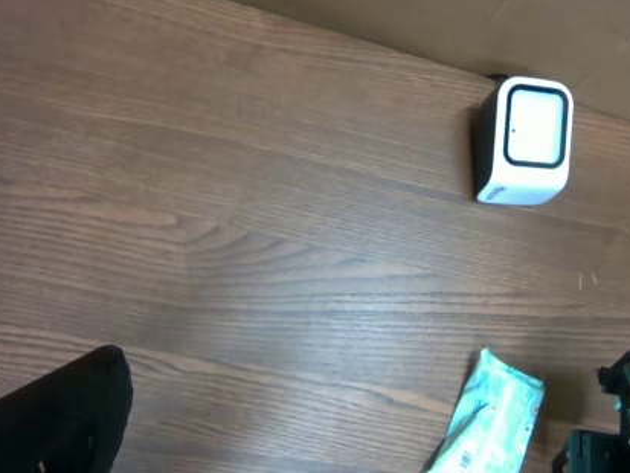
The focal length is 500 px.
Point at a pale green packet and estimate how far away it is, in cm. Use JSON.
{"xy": [495, 417], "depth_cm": 49.7}
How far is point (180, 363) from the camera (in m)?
0.439
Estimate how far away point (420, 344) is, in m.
0.500
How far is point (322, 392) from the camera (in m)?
0.463
